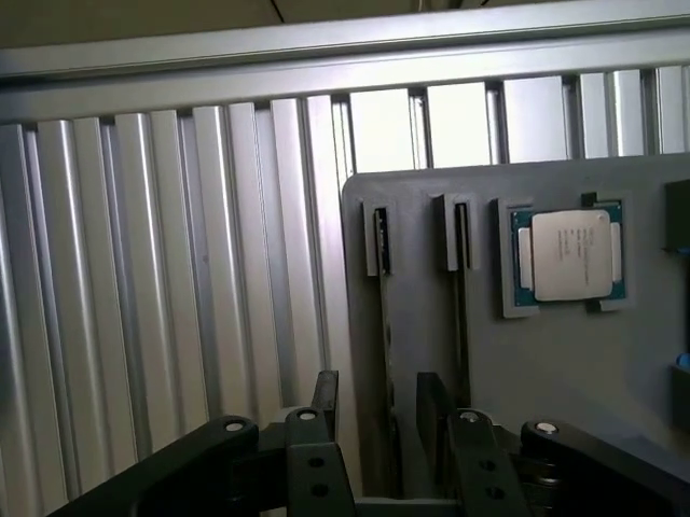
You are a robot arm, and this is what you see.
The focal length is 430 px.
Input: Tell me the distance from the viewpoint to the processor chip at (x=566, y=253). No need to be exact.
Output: About 20 cm.
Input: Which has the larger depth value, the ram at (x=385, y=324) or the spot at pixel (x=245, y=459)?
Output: The ram at (x=385, y=324) is deeper.
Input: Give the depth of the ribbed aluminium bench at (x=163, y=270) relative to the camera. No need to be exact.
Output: I'd estimate 22 cm.
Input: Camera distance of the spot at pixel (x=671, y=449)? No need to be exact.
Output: Its depth is about 22 cm.
